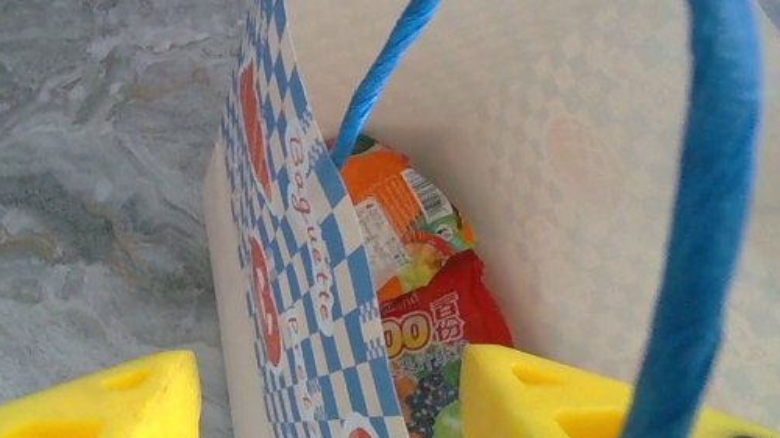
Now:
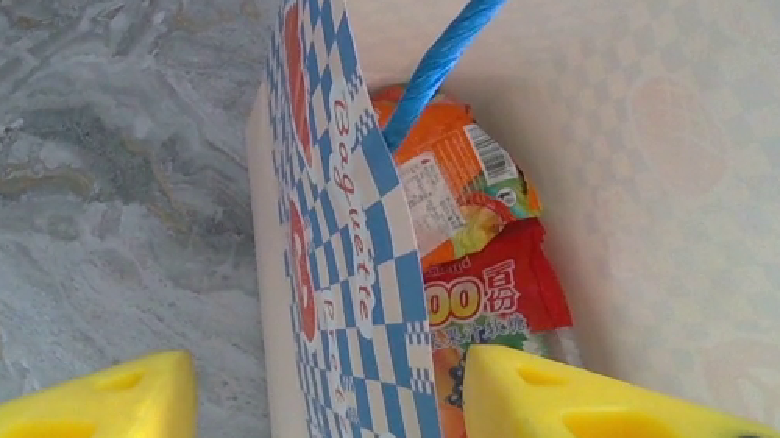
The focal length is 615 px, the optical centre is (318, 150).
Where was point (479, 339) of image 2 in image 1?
[431, 365]
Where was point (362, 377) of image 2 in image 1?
[326, 374]
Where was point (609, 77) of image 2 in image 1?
[524, 121]
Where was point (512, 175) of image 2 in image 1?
[447, 212]
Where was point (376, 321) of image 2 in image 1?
[335, 317]
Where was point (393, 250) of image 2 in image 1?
[345, 250]
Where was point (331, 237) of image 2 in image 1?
[292, 259]
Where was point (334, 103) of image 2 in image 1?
[289, 140]
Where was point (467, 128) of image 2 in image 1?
[404, 173]
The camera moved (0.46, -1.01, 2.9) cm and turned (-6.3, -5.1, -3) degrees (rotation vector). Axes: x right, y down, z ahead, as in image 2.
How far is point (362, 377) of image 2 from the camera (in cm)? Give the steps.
Same point in image 1: (326, 374)
Lens distortion: small
Corrected for the turn = (326, 374) rotated by (6.3, 5.1, 3) degrees = (370, 302)
Shift in y = 302 − 377 = -75 px
Pixels from centre = 302 − 150 = 152 px
Depth = (focal length × move down − pixels from centre × move ahead) ÷ shift = (615 × (-1.01) − 152 × 2.9) ÷ (-75) = (-621.15 − 440.8) ÷ (-75) = -1061.95 ÷ (-75) = 14.2 cm
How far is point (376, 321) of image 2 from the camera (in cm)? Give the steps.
Same point in image 1: (335, 317)
Lens distortion: small
Corrected for the turn = (335, 317) rotated by (6.3, 5.1, 3) degrees = (382, 249)
Shift in y = 249 − 321 = -72 px
Pixels from centre = 249 − 150 = 99 px
Depth = (focal length × move down − pixels from centre × move ahead) ÷ shift = (615 × (-1.01) − 99 × 2.9) ÷ (-72) = (-621.15 − 287.1) ÷ (-72) = -908.25 ÷ (-72) = 12.6 cm
